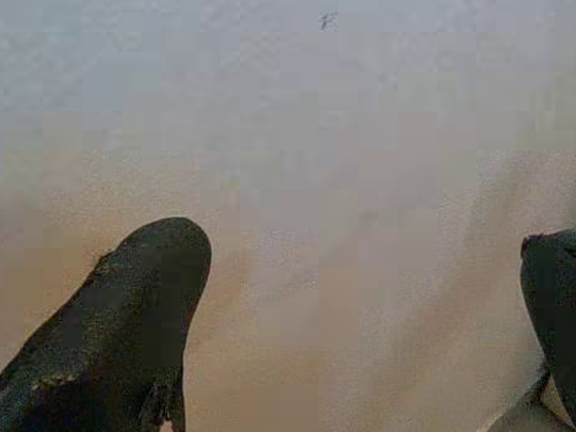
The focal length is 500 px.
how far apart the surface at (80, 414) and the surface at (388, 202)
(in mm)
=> 221 mm or so.
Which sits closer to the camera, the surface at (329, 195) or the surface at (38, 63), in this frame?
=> I'd say the surface at (38, 63).
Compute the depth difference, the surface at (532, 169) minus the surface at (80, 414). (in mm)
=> Roughly 308 mm.
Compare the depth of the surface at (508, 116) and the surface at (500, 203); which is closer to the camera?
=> I'd say the surface at (508, 116).
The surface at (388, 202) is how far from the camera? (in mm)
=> Close to 267 mm.
